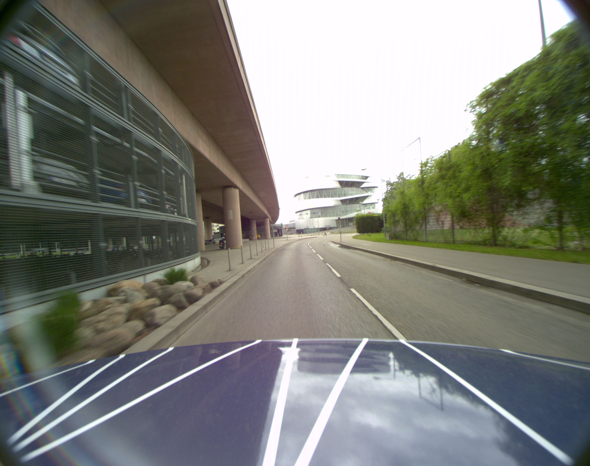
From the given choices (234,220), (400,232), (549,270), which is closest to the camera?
(549,270)

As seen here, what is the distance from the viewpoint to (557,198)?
25.4 feet

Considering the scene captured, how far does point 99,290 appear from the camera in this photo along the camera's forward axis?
499 centimetres

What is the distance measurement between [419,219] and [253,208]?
37.8 meters

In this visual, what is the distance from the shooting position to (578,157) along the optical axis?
6897mm

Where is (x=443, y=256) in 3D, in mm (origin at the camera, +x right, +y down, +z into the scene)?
(7166, 1009, 10090)

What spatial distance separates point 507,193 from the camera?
9.74 meters

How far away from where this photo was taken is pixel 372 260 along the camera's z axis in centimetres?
1145

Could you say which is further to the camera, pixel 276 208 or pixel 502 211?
pixel 276 208

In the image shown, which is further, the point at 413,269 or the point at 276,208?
the point at 276,208

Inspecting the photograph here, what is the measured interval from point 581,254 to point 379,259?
280 inches

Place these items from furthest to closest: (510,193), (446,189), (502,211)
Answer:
1. (446,189)
2. (502,211)
3. (510,193)

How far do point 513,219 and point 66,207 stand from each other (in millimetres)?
15905

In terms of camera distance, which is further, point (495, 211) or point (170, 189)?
point (495, 211)

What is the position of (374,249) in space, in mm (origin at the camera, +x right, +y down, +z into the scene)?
(5751, 1060, 15135)

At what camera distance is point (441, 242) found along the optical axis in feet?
47.4

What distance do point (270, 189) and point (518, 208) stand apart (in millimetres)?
35358

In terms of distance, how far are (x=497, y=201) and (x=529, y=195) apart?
1.22 m

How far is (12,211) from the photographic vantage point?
11.6 feet

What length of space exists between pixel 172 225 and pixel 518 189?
1481 cm

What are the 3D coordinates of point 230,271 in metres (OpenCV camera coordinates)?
(-2.65, 1.45, 8.31)

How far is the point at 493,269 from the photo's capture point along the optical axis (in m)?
6.78

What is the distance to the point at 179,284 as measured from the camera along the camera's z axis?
5553 millimetres
